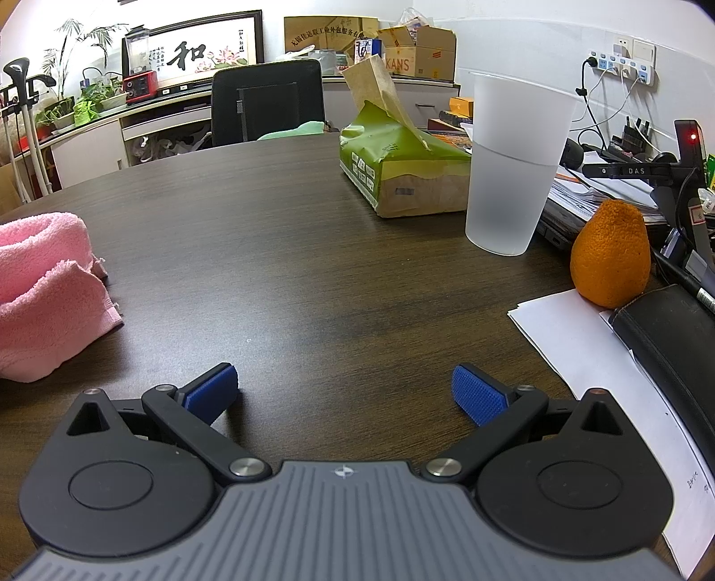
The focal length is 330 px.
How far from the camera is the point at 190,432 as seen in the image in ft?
0.22

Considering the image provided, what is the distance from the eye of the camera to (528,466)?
5.1cm

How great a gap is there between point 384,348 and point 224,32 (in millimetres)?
2070

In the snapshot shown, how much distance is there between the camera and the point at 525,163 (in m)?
0.19

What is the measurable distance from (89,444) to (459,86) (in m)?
1.88

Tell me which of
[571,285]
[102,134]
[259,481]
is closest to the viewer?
[259,481]

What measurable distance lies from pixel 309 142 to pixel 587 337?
459 mm

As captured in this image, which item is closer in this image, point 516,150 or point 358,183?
point 516,150

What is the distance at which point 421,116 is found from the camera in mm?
1491

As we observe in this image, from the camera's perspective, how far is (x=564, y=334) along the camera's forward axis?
0.17 meters

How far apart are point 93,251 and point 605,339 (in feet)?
1.38

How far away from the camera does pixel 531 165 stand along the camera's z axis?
0.619 ft

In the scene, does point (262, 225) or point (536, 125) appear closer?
point (536, 125)

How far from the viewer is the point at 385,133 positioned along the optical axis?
0.29 m

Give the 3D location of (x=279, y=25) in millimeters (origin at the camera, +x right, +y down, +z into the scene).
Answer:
(-398, -1559, 1464)

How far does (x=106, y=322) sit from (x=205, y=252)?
0.315 feet

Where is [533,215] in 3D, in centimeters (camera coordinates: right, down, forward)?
(13.8, -5.6, 21.6)

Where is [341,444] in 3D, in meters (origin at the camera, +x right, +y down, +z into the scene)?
(-0.002, 0.063, 0.128)

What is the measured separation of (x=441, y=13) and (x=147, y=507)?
212.8 centimetres

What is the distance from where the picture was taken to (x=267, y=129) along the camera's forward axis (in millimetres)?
1163

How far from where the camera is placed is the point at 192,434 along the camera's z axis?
66mm

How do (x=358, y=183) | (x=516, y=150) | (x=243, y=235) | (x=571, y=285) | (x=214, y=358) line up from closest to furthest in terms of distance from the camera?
(x=214, y=358) < (x=516, y=150) < (x=571, y=285) < (x=243, y=235) < (x=358, y=183)

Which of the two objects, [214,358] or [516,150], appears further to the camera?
[516,150]
